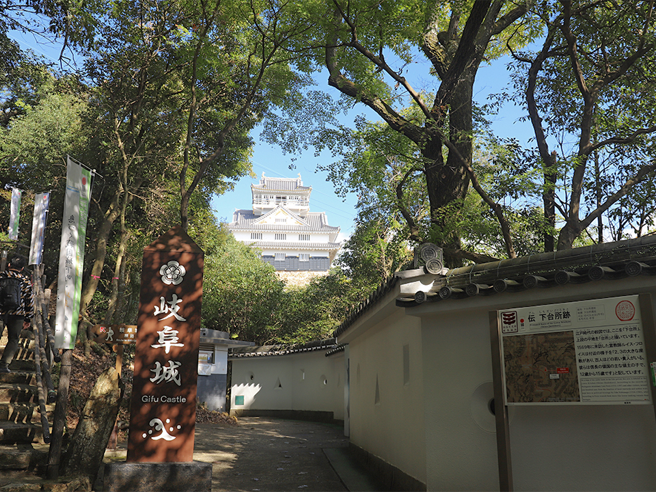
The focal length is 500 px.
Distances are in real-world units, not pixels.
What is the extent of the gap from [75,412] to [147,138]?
8.76 metres

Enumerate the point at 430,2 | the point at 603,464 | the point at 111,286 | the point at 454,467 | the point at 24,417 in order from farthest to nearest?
the point at 111,286
the point at 430,2
the point at 24,417
the point at 454,467
the point at 603,464

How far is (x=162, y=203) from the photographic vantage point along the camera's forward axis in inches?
621

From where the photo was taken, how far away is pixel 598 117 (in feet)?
36.4

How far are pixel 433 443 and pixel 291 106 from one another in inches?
427

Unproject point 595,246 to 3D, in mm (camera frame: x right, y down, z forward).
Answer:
(2965, 4, 5506)

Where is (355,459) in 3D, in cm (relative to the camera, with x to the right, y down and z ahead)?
(59, 456, 1071)

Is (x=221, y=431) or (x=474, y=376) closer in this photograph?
(x=474, y=376)

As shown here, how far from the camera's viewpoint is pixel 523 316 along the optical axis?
17.4 feet

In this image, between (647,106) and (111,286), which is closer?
(647,106)

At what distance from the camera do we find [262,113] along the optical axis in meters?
15.1

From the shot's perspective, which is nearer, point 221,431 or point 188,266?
point 188,266

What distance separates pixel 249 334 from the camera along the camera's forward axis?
80.4ft

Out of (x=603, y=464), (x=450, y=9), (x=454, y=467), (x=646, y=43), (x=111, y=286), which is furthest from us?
(x=111, y=286)

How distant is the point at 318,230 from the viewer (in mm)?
59068

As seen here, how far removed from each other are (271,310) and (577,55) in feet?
58.5

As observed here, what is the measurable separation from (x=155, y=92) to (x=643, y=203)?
40.0 feet

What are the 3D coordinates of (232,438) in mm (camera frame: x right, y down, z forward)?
(-2513, 5080, 13320)

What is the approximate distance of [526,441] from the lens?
5.39 m

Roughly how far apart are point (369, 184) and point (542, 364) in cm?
888

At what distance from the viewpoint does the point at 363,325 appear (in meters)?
9.77

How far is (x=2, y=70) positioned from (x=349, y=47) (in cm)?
724

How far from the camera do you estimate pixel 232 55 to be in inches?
496
